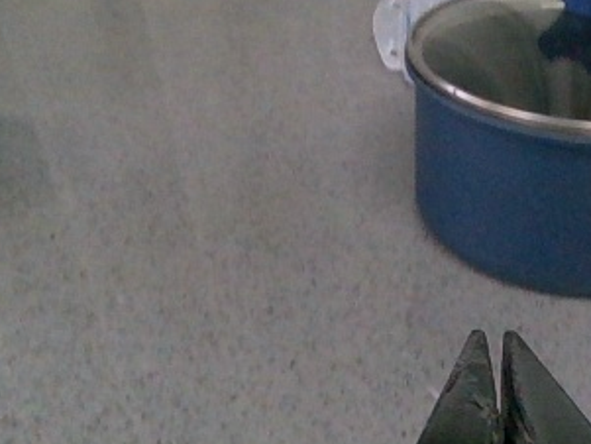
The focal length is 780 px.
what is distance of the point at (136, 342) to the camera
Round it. 0.34 m
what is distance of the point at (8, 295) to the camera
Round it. 0.37 m
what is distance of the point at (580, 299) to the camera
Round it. 0.33 m
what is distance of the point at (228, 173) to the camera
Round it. 0.45 m
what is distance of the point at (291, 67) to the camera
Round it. 0.57 m
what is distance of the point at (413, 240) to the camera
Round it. 0.38 m
